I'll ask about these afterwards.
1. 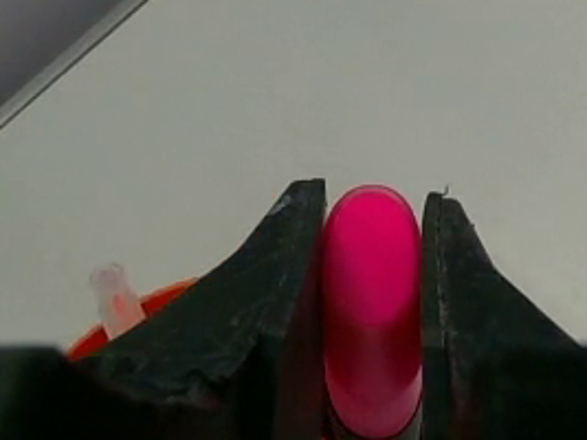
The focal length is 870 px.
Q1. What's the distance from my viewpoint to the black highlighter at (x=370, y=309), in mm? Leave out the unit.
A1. 98

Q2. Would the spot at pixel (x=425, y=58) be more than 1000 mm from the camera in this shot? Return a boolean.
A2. false

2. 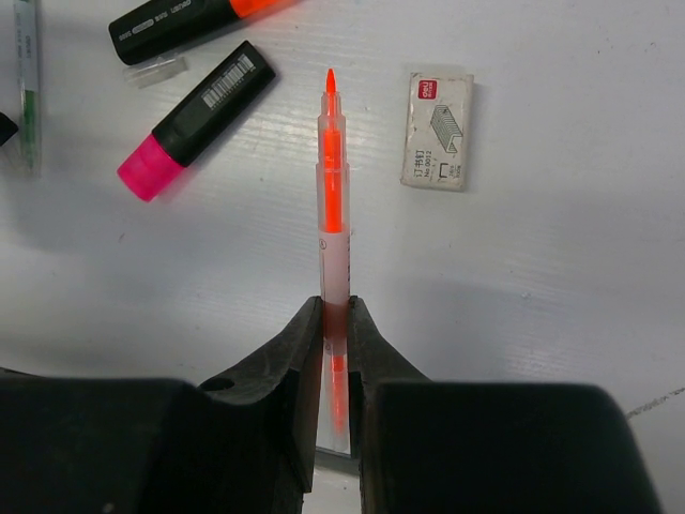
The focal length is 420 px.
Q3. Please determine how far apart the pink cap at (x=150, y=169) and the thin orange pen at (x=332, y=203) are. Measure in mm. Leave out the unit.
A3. 152

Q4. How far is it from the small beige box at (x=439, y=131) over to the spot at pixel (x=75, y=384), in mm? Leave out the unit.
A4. 192

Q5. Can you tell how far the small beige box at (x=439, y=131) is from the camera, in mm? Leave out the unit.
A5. 201

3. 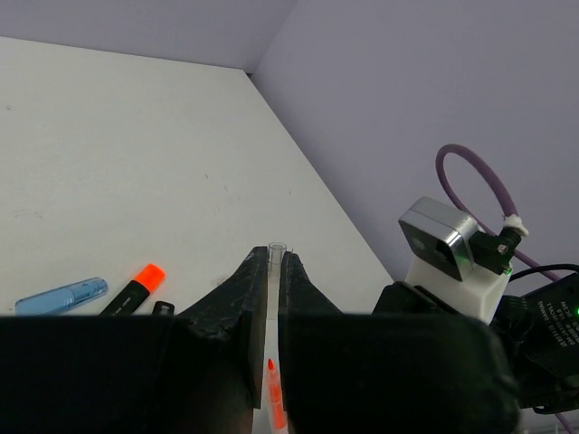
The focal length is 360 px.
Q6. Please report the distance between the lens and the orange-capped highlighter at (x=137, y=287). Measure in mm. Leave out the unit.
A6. 409

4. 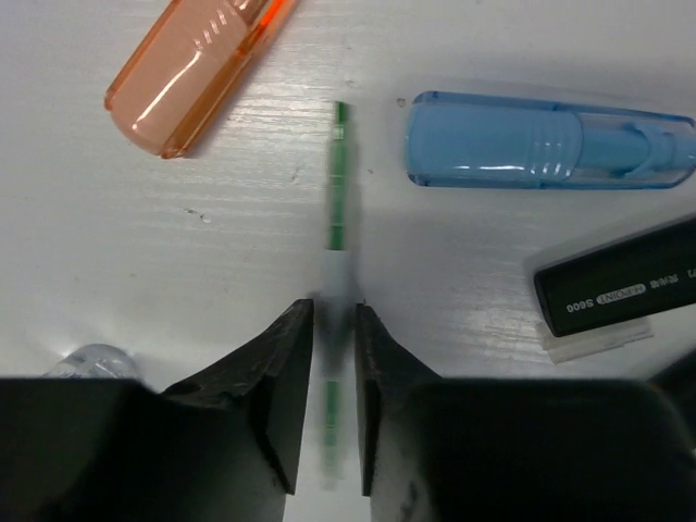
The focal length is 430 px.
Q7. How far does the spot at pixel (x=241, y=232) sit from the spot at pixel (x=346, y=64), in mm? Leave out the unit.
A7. 63

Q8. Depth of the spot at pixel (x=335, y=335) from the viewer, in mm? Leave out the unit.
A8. 154

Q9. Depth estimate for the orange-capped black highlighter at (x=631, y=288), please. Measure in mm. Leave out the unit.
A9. 129

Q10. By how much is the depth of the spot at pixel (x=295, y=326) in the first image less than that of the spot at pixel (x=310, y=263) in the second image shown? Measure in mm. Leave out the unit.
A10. 150

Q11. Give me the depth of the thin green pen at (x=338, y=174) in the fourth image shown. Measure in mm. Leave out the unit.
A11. 137

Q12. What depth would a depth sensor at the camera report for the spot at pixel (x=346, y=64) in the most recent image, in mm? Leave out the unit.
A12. 128

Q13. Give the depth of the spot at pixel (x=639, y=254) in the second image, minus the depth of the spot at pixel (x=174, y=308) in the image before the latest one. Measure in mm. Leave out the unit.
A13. -222

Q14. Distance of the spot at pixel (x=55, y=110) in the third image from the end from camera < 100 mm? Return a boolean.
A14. false

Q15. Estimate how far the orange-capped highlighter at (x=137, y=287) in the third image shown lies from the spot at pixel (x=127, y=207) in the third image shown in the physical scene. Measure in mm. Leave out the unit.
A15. 126

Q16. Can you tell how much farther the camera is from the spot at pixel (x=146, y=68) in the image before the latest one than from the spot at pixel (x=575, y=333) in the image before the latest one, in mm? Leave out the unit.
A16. 454

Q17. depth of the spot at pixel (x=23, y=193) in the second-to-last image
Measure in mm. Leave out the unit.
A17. 411

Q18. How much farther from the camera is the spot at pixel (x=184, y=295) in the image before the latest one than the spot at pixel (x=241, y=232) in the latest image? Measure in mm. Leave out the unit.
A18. 310

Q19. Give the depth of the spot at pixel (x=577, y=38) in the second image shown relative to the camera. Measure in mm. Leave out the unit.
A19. 199

